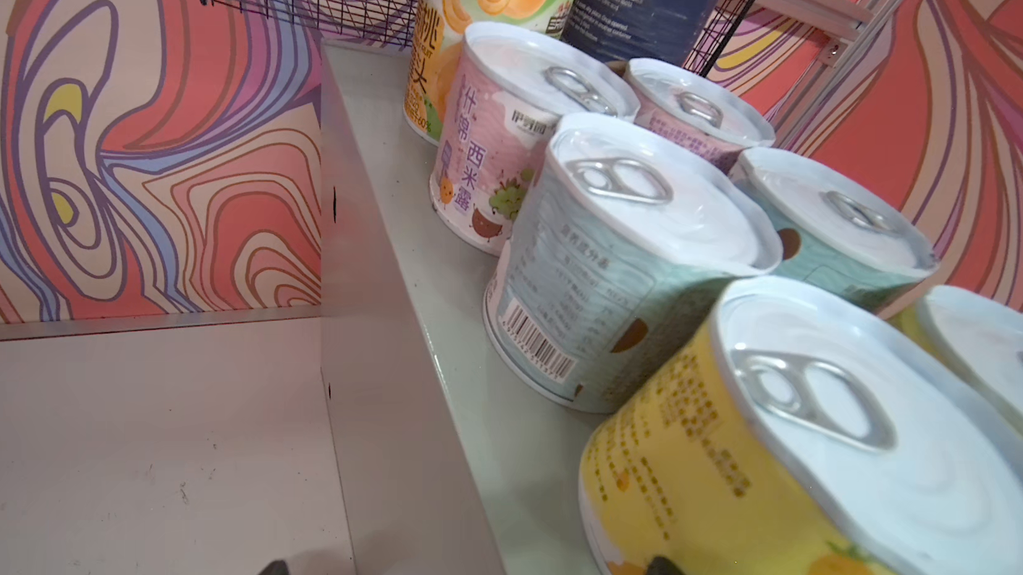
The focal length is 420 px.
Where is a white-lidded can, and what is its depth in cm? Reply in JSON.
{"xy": [640, 231], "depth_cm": 10.0}
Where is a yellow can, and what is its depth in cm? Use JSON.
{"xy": [838, 489], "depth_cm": 6.8}
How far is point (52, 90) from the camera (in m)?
0.358
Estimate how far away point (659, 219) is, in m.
0.112
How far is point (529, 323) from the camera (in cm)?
13.4
